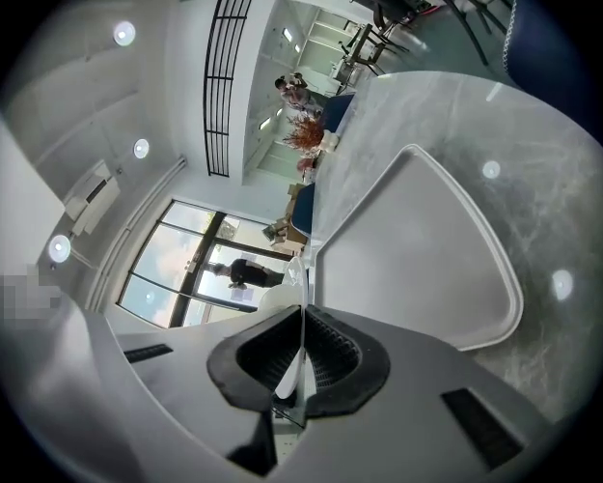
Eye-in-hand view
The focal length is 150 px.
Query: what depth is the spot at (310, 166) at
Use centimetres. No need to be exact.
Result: 529 cm
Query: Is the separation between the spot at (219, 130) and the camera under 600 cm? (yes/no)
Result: yes
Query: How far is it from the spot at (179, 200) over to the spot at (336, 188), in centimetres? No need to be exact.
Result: 555 cm
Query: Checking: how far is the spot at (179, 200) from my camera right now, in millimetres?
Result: 3952 mm
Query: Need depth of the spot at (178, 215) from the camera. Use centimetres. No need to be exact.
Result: 373 cm
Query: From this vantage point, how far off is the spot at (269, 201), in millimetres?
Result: 4749 mm
